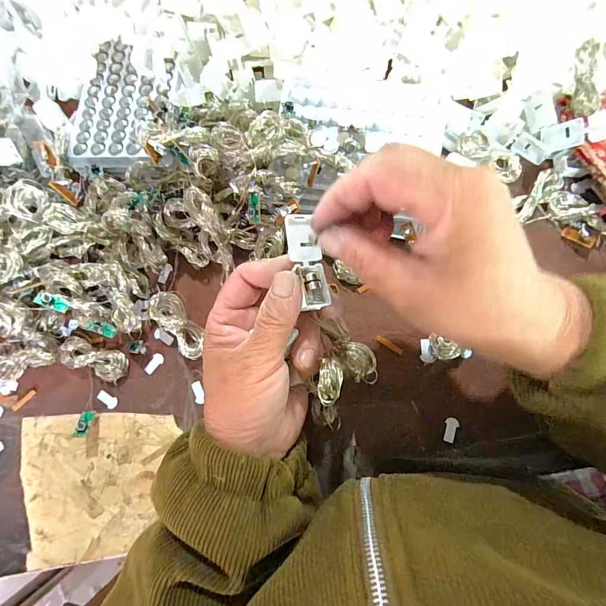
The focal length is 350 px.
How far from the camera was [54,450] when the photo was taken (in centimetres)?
27.7

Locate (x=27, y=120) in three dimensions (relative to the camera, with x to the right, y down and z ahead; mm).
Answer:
(-236, -157, 302)

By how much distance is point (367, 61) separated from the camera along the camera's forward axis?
300 millimetres

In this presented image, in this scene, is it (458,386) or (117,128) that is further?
(117,128)

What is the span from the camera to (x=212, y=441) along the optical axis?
19.7 centimetres

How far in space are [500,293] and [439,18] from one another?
10.89 inches

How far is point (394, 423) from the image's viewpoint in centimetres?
26.4

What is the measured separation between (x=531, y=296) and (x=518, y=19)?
26.9cm

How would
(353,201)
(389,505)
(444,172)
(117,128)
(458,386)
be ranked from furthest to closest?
(117,128) > (458,386) > (389,505) > (353,201) > (444,172)

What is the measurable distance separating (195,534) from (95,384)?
0.510ft

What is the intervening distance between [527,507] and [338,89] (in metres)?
0.31

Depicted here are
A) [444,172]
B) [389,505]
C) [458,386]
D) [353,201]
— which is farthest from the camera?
[458,386]

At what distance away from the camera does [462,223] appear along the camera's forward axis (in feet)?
0.44

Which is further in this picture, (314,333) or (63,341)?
(63,341)

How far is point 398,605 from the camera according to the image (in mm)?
132

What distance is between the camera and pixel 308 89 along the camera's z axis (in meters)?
0.28

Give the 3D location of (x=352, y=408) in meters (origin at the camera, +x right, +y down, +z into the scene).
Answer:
(0.038, 0.080, 0.267)

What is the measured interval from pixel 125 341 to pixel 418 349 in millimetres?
236

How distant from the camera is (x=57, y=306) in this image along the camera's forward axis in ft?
0.83

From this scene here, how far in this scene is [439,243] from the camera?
0.14 meters

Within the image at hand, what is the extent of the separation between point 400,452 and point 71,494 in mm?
252

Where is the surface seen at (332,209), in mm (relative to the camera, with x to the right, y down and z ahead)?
(14, -45, 168)
